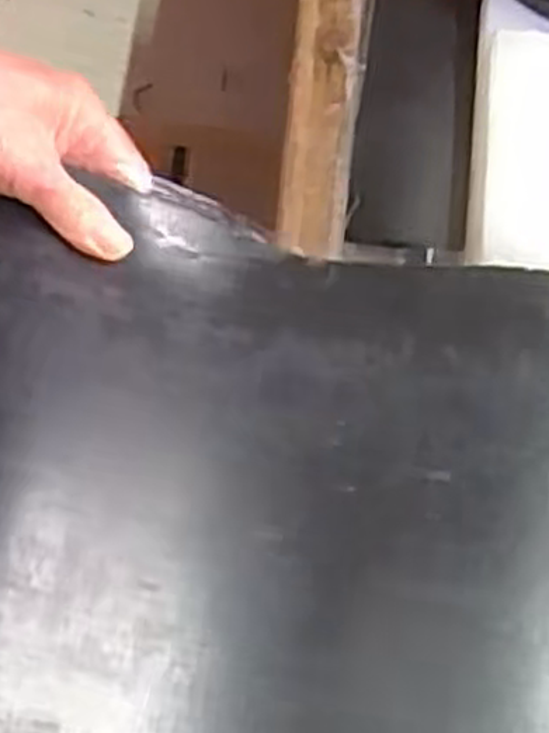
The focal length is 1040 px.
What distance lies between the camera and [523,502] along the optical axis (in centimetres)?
43.2

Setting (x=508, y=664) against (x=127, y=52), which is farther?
(x=127, y=52)

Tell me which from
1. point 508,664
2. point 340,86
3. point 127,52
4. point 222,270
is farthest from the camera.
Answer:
point 127,52

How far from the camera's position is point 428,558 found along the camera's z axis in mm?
422

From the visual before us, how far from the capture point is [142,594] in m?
0.395

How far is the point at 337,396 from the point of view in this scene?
0.460 m

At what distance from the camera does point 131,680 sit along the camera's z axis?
1.249 ft

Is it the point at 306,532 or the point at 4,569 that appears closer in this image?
the point at 4,569

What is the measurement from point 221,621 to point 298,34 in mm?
346

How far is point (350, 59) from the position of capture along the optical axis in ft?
1.869

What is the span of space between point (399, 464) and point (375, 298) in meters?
0.088

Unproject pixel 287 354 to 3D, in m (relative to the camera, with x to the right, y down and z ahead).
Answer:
(0.005, -0.005, 0.468)

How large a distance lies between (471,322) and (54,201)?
193 mm

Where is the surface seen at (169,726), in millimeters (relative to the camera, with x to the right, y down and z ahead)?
(-39, 131, 379)

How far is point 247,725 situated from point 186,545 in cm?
7.0

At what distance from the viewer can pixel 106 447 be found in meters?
0.413

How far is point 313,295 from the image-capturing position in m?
0.490

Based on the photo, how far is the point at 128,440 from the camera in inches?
16.51

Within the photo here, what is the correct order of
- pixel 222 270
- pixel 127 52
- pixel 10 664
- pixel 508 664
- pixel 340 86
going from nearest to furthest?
pixel 10 664
pixel 508 664
pixel 222 270
pixel 340 86
pixel 127 52

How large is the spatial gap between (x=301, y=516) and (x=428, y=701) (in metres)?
0.084

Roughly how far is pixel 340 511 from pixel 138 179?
0.565ft

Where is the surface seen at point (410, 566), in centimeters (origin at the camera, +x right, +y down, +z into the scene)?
(5.2, 7.9, 42.0)

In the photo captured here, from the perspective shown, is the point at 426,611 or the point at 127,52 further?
the point at 127,52
